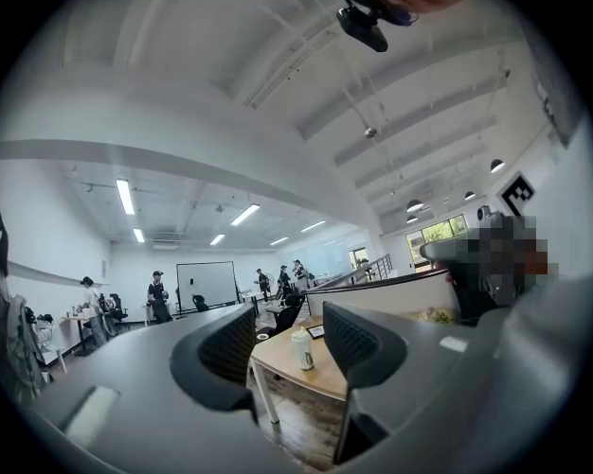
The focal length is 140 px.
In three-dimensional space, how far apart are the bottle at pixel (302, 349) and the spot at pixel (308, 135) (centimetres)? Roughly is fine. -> Estimated: 301 centimetres.
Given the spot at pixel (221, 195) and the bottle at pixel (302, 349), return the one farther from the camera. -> The spot at pixel (221, 195) is further away.
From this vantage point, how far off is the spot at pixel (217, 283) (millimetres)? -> The camera is 2698 millimetres from the spot at pixel (217, 283).
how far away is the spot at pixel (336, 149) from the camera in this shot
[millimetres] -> Maybe 3168 millimetres.
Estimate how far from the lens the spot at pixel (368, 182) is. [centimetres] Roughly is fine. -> 434 centimetres, roughly.
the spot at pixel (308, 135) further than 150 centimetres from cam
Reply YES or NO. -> YES
